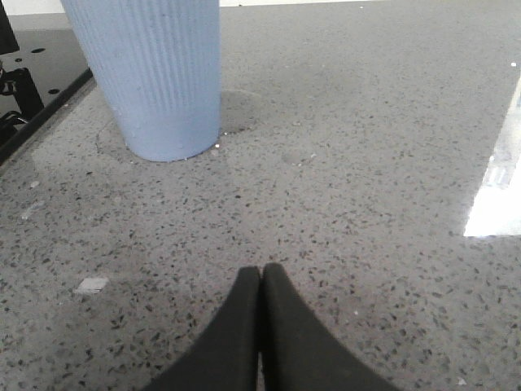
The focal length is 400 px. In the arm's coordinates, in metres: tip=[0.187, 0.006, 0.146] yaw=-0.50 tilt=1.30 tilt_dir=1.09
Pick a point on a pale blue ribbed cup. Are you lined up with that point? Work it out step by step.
Pale blue ribbed cup: at (151, 73)
Where the gripper would land, going straight down: (273, 350)
Error right in the picture ≈ -0.049 m
Error up in the picture ≈ 0.109 m
Picture right, in the arm's axes = (cos(yaw), sin(yaw)) = (cos(-0.50), sin(-0.50)) = (0.878, -0.479)
Picture up, in the arm's axes = (-sin(yaw), cos(yaw)) = (0.479, 0.878)
Move = error right × picture right + error up × picture up = -0.049 × (0.878, -0.479) + 0.109 × (0.479, 0.878) = (0.009, 0.119) m
Goal = tip + move = (0.187, 0.006) + (0.009, 0.119) = (0.196, 0.125) m
Length of the move = √(0.009² + 0.119²) = 0.119 m
Lined up (within 0.02 m)? 0.119 ≥ 0.02, so no
